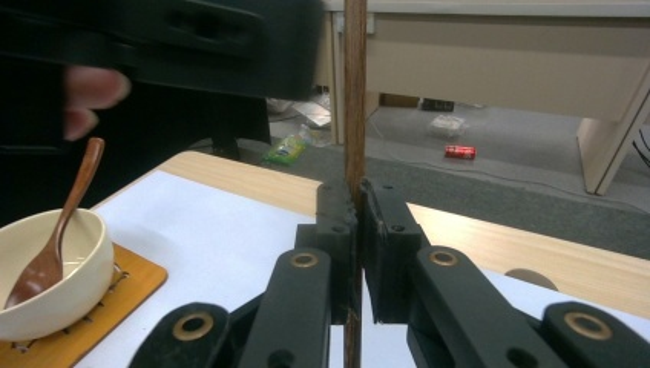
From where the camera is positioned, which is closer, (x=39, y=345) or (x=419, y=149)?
(x=39, y=345)

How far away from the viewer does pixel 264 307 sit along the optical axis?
5.5 centimetres

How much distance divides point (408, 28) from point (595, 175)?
1006 mm

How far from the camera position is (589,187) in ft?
4.700

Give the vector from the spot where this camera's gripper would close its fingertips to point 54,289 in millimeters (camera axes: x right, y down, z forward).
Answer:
(-211, 71, 134)

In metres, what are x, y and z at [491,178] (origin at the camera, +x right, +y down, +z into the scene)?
(0.776, -0.029, 1.552)

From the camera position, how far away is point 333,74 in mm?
1647

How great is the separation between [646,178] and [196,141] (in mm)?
2059

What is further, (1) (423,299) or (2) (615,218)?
(2) (615,218)

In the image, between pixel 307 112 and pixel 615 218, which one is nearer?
pixel 615 218

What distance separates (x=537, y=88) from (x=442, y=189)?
1.784 feet

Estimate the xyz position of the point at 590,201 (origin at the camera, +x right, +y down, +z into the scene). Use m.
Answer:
(1.107, 0.070, 1.376)

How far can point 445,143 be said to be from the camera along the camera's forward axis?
183.6cm

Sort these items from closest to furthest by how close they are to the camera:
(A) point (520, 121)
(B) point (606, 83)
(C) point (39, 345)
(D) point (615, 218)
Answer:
1. (C) point (39, 345)
2. (B) point (606, 83)
3. (D) point (615, 218)
4. (A) point (520, 121)

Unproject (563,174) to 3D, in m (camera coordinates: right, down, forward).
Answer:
(1.116, -0.050, 1.550)

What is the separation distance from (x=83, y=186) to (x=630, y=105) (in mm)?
1633

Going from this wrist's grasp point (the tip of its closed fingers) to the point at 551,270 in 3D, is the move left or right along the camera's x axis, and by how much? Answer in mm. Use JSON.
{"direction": "right", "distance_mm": 219}

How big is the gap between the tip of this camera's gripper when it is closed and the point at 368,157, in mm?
1673

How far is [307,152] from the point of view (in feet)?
6.006

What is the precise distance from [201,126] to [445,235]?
146.8 centimetres

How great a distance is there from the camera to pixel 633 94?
1179 millimetres

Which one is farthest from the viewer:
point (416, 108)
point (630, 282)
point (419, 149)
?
point (416, 108)

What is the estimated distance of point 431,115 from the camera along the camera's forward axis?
213.2 centimetres

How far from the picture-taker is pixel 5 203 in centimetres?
73.8

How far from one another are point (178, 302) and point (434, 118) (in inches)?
79.92

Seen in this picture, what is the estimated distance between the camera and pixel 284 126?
6.915ft

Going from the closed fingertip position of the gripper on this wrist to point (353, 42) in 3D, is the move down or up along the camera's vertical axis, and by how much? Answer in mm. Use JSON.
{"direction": "up", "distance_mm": 41}
